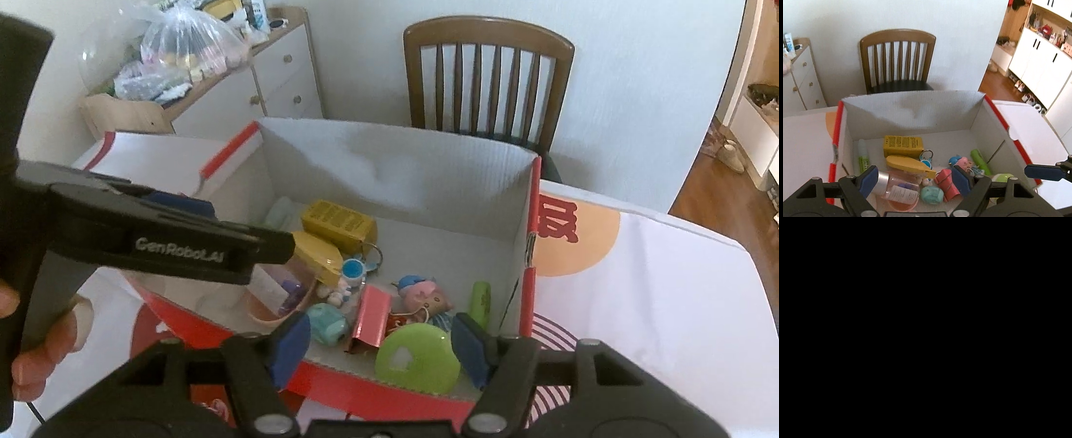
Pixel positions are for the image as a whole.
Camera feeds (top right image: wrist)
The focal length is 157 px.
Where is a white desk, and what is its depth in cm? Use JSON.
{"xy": [791, 142], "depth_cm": 28.0}
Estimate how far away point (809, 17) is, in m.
0.55
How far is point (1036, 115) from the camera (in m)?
0.45
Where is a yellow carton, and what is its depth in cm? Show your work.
Pixel: (903, 145)
Edge pixels: (883, 146), (923, 148)
Apparent size = √((923 - 883)² + (148 - 146)²) = 40 px
Actual size ≈ 7.2 cm
Distance from the camera = focal length · actual size / apparent size = 157 · 7.2 / 40 = 28.3 cm
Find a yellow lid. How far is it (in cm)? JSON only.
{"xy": [903, 163], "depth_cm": 24.3}
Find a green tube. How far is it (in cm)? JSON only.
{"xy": [979, 162], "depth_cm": 28.9}
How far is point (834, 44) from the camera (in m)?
0.73
